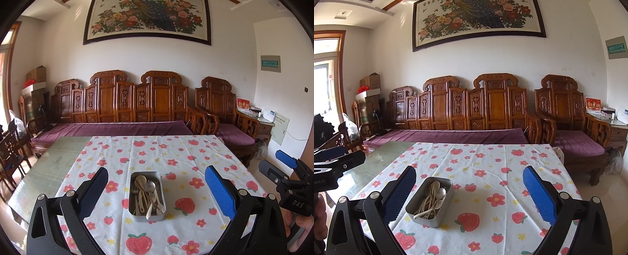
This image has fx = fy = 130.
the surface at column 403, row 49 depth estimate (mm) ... 1599
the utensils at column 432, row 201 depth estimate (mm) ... 425
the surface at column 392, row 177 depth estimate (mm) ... 577
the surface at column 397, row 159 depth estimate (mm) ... 756
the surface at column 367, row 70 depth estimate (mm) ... 1868
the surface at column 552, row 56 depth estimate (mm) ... 1207
